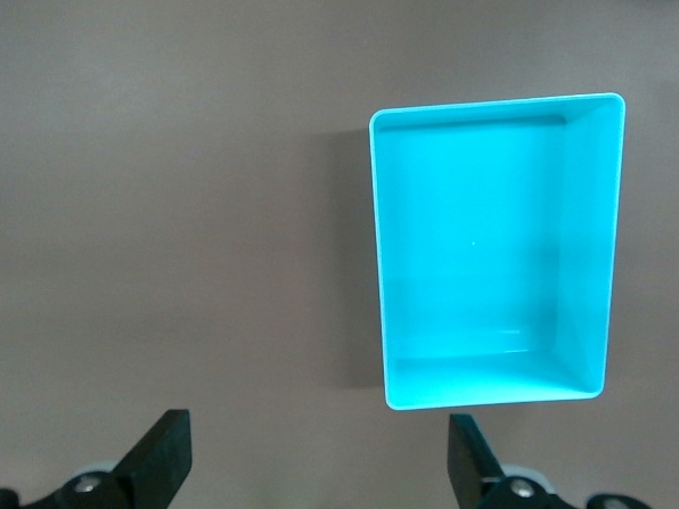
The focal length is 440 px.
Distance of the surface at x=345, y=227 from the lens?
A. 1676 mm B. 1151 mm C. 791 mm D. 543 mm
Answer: D.
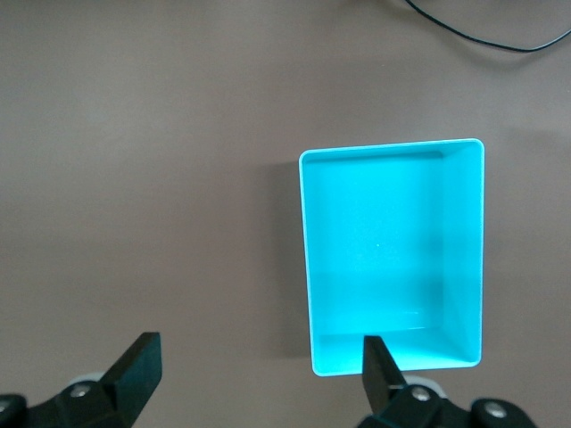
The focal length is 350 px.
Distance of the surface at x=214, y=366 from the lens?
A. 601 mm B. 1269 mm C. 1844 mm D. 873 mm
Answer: A.
